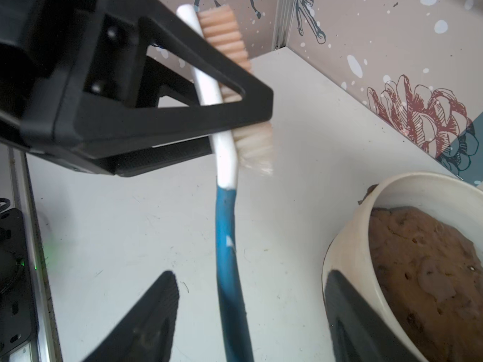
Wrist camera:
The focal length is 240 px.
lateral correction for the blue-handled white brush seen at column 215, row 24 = Left.
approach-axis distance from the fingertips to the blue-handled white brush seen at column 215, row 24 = 0.075 meters.
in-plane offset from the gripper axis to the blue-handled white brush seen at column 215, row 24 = Left 0.020 meters and up 0.085 meters.
